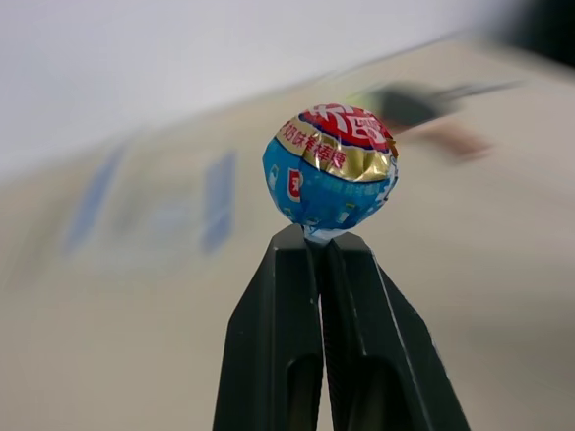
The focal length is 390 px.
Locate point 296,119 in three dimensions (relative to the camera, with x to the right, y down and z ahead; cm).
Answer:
(0.2, -2.2, 8.7)

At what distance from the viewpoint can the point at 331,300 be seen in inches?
2.98

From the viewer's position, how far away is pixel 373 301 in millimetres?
69

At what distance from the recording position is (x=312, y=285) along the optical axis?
0.237 ft

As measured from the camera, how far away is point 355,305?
68mm

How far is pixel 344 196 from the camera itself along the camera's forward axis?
0.078 m

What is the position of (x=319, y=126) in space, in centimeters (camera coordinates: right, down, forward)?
(0.7, -1.9, 8.2)

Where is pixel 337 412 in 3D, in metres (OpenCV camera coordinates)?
(0.009, 0.036, 0.070)

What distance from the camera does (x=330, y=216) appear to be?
0.266ft

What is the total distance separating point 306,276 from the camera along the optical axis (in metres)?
0.075

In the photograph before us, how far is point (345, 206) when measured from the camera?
3.13 inches

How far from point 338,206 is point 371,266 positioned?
14mm

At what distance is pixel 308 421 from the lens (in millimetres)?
66
